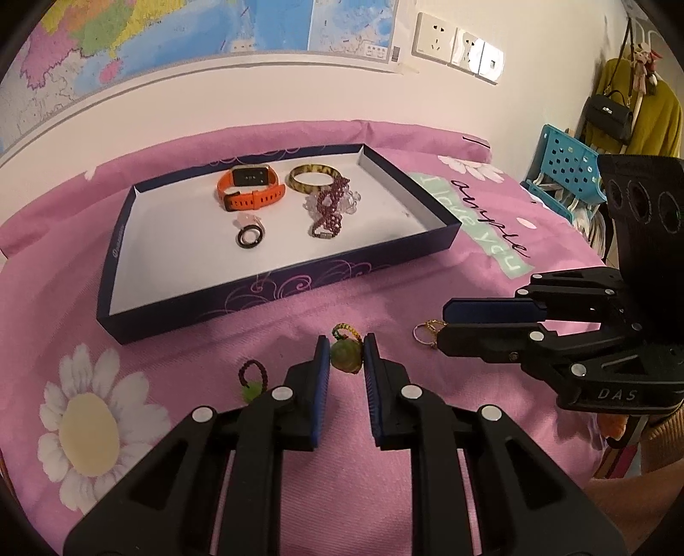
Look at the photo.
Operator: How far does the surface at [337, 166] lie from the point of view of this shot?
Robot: It's about 32.0 cm away.
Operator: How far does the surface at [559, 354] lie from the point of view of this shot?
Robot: It's about 7.6 cm away.
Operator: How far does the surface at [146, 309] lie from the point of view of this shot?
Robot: It's about 12.3 cm away.
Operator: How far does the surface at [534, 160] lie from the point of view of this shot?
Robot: It's about 65.3 cm away.
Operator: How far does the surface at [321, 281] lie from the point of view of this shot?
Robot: It's about 18.3 cm away.
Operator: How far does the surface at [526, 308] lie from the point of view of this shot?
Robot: It's about 11.7 cm away.
